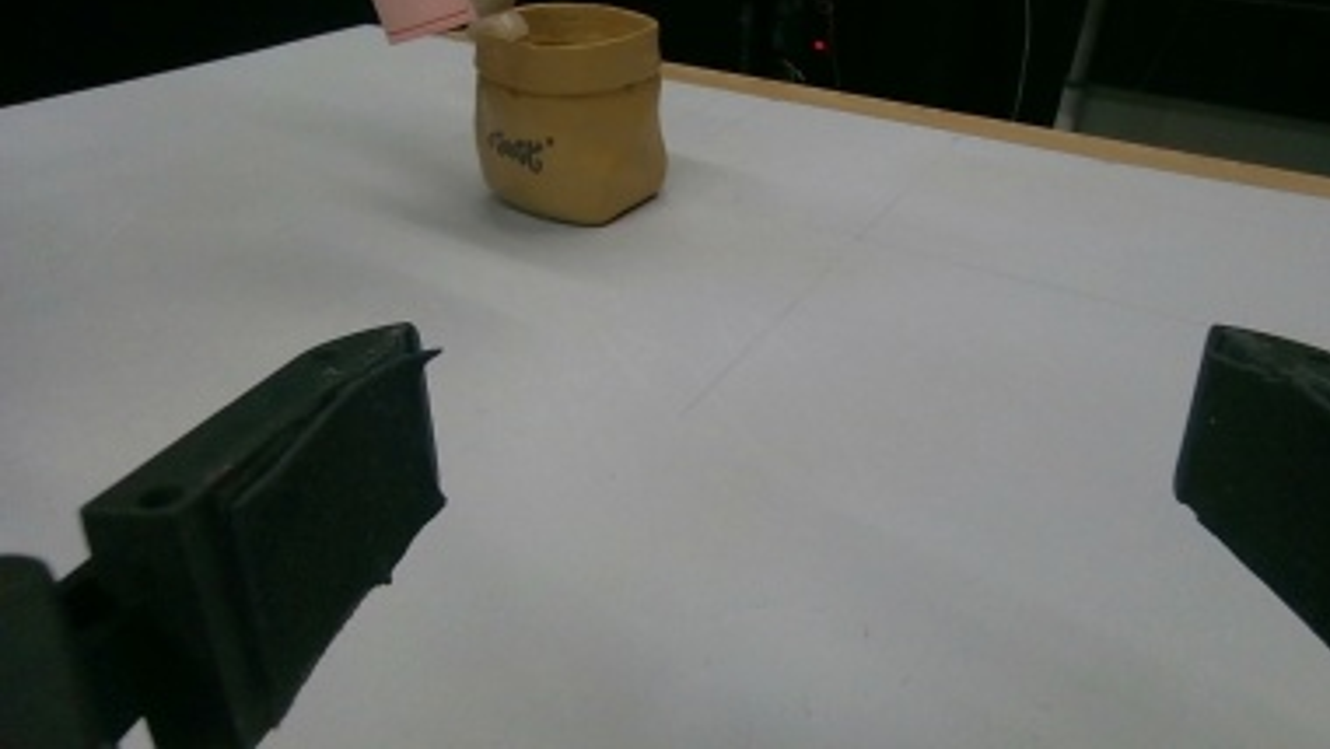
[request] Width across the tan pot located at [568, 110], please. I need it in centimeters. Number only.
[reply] 7.6
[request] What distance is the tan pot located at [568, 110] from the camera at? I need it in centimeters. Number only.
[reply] 29.9
